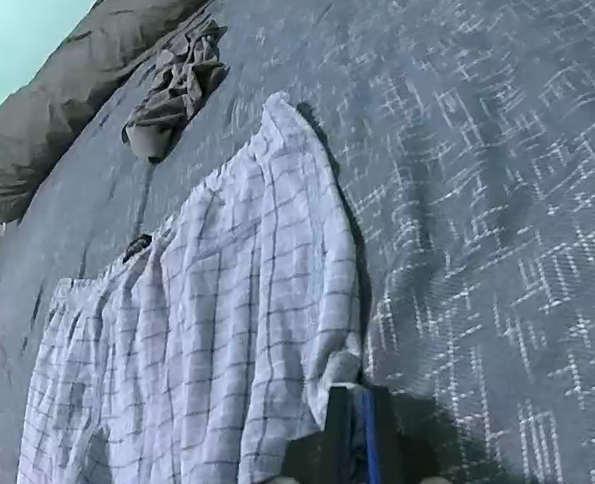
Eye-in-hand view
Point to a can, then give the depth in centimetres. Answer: I'd need a view that shows the can, and this one doesn't.
